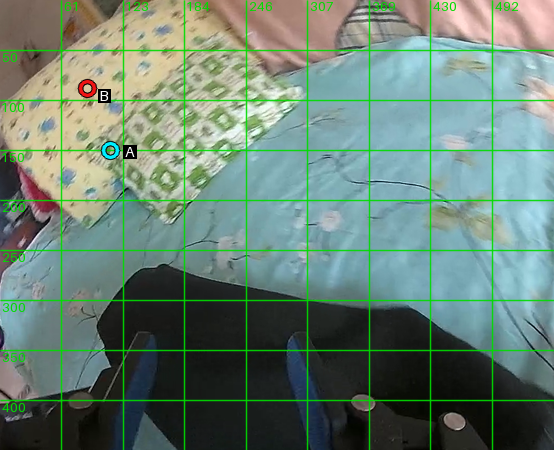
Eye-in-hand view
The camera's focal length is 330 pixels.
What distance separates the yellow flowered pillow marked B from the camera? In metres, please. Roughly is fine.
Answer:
0.52
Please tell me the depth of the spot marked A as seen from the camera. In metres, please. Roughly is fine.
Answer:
0.51
